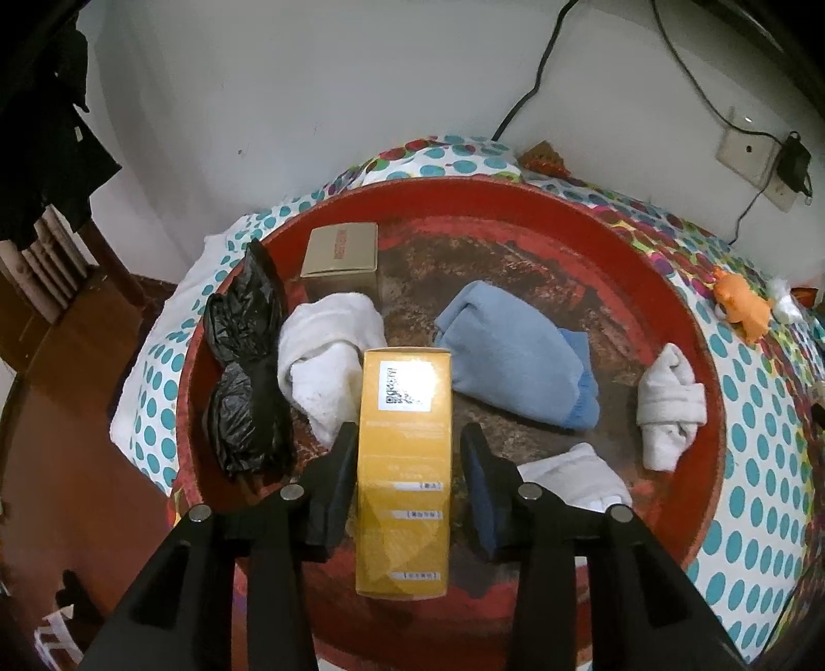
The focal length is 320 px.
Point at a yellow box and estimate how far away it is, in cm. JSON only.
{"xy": [405, 443], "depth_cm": 9.8}
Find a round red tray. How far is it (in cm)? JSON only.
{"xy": [445, 232], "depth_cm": 25.0}
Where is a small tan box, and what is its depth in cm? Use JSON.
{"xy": [342, 252], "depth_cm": 17.4}
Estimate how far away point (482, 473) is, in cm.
8.8
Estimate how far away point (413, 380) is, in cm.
10.4
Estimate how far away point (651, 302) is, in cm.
18.6
